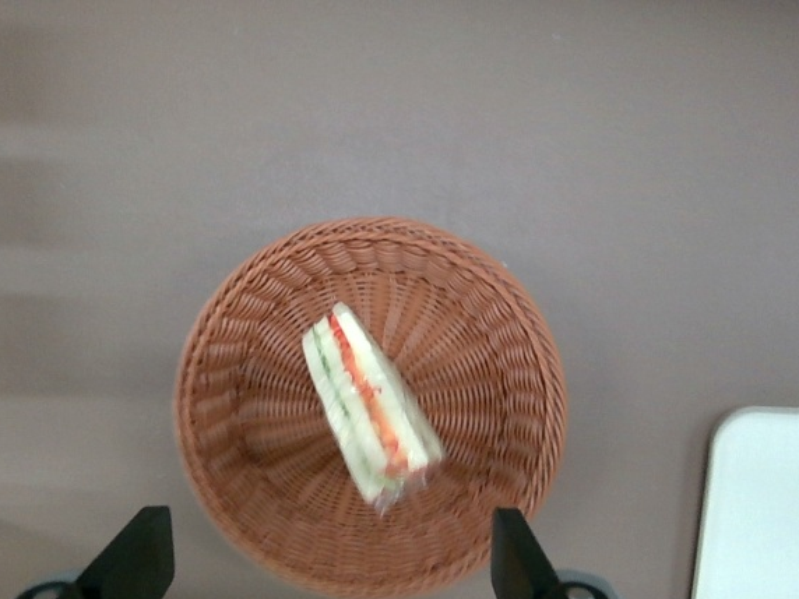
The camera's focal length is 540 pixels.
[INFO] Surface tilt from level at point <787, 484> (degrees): 0 deg
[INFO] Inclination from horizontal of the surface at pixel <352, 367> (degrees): 48 deg
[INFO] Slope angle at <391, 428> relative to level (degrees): 40 deg
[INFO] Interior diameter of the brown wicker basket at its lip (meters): 0.275 m
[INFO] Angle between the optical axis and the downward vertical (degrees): 3 deg
